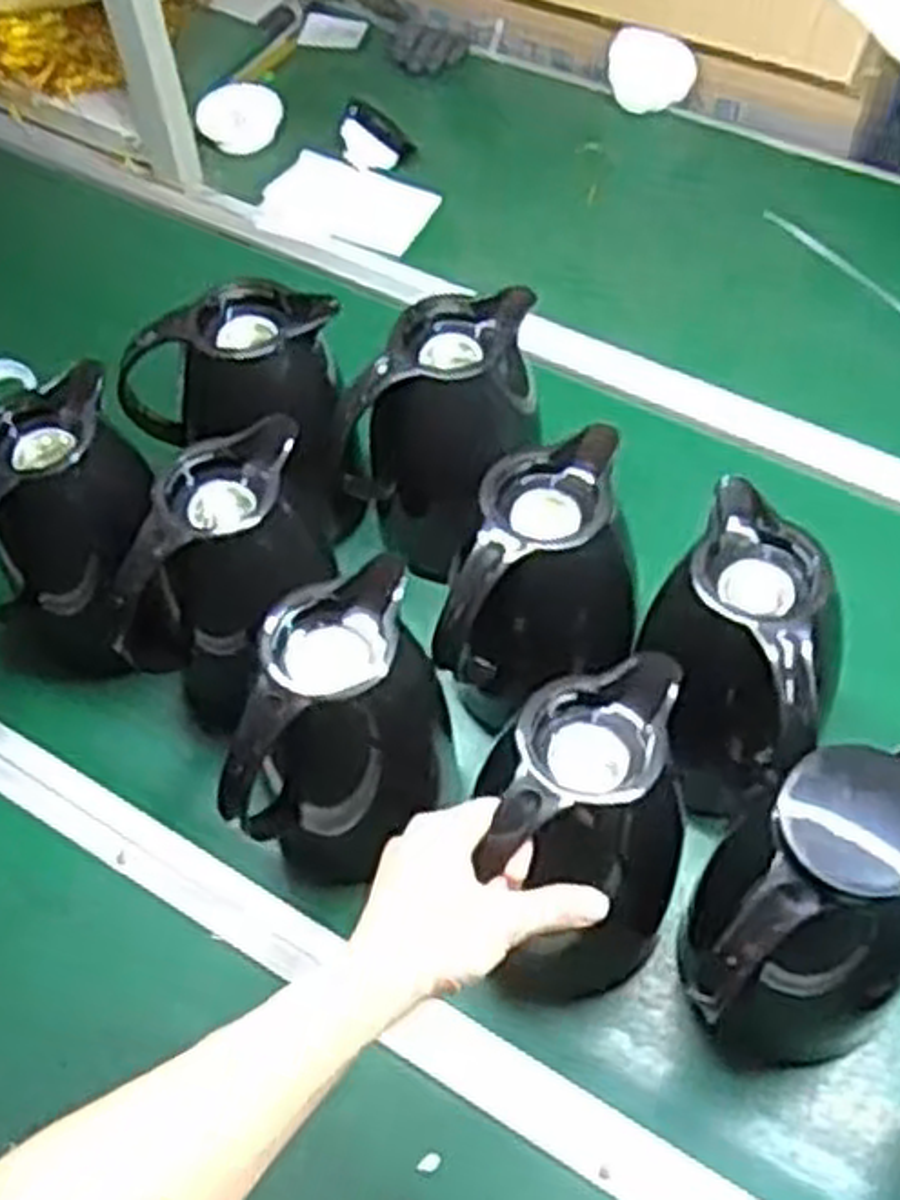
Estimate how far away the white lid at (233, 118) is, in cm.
128.3
